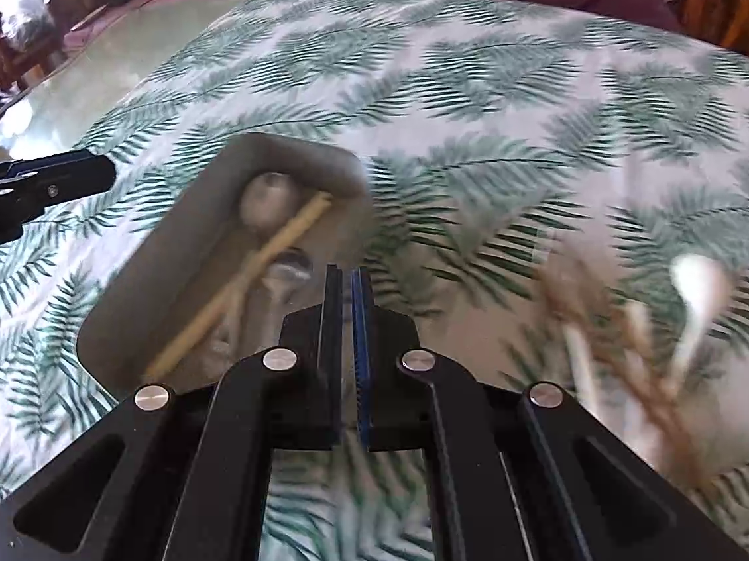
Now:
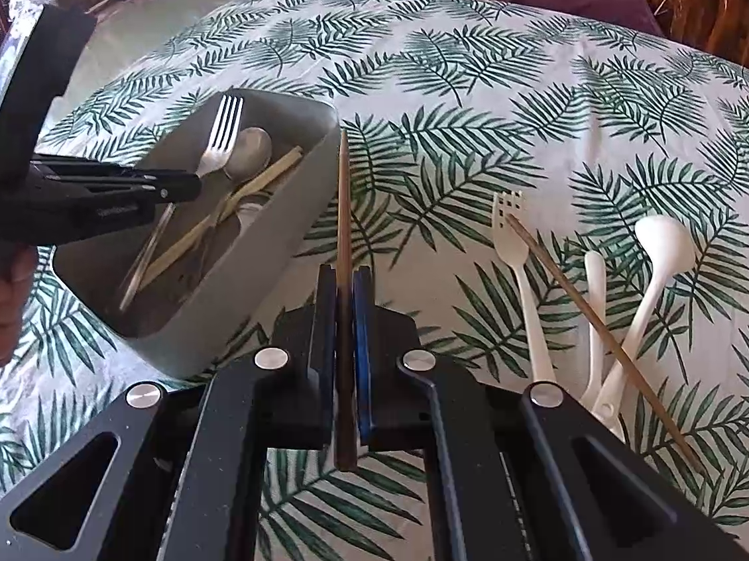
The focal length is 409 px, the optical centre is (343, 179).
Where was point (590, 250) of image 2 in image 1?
[632, 298]
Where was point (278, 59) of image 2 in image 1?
[290, 81]
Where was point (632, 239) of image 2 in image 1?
[670, 281]
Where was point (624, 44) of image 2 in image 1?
[647, 46]
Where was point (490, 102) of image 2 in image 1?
[521, 127]
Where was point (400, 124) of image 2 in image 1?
[431, 159]
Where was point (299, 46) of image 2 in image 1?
[312, 63]
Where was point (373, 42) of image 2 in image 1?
[391, 56]
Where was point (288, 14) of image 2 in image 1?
[294, 24]
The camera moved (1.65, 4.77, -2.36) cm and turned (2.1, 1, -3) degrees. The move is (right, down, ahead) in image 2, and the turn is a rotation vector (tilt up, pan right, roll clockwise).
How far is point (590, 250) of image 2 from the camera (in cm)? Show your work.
Match in image 1: (632, 298)
Lens distortion: too large to triangulate
Estimated depth ≈ 23.6 cm
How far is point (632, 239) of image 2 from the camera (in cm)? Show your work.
Match in image 1: (670, 281)
Lens distortion: too large to triangulate
Estimated depth ≈ 23.5 cm
